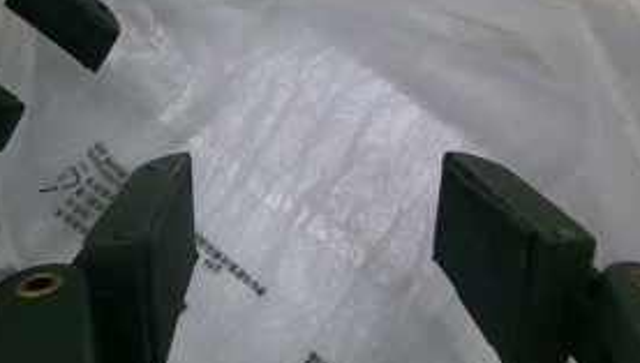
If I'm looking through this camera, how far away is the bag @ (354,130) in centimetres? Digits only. 17.9
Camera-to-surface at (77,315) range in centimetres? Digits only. 6.1
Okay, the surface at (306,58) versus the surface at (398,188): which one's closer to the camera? surface at (398,188)
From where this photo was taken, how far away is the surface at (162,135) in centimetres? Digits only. 19.6
